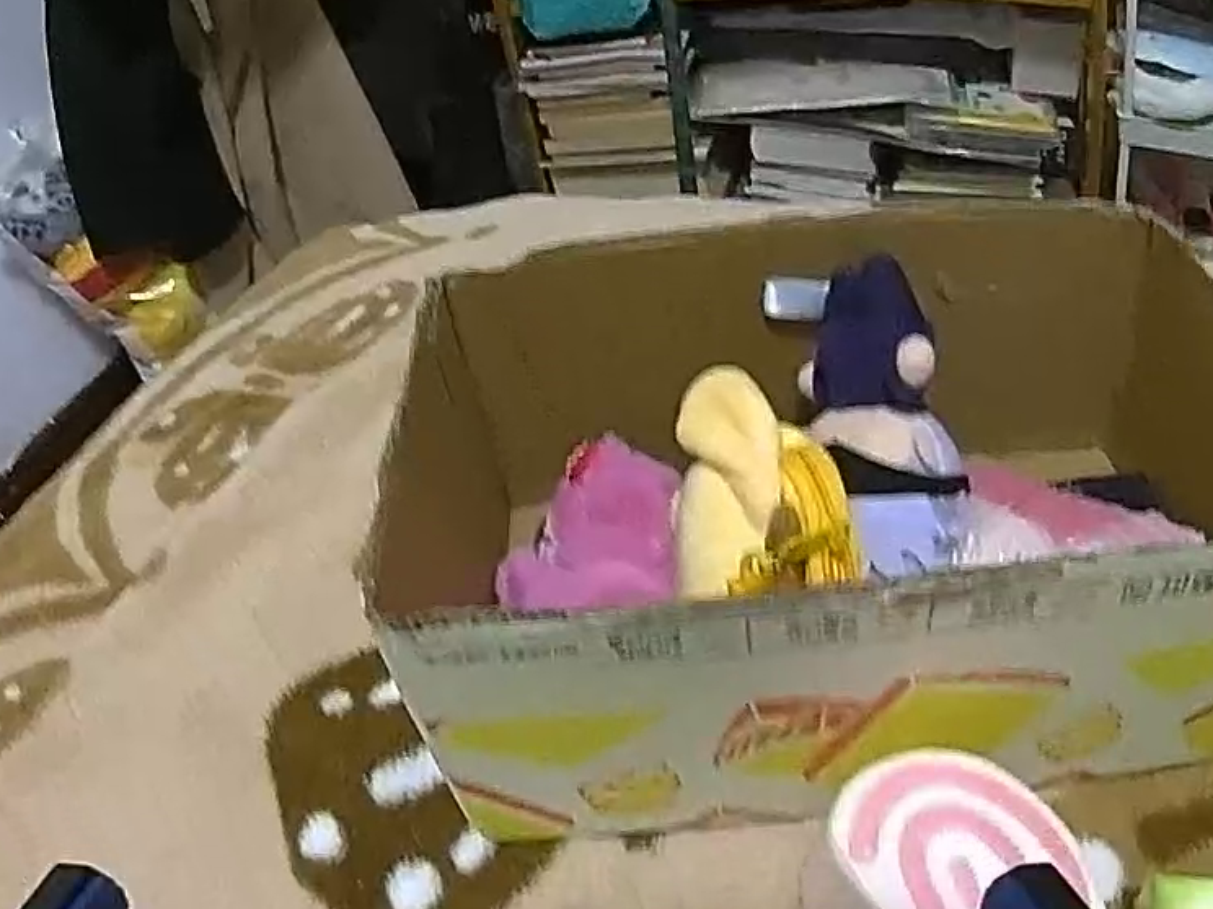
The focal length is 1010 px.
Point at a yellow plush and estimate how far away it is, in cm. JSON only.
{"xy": [763, 517], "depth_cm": 25.1}
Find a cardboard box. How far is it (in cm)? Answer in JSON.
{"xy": [1089, 347], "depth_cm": 31.7}
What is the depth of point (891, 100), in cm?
100.4
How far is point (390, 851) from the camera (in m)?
0.30
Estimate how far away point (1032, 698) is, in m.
0.23
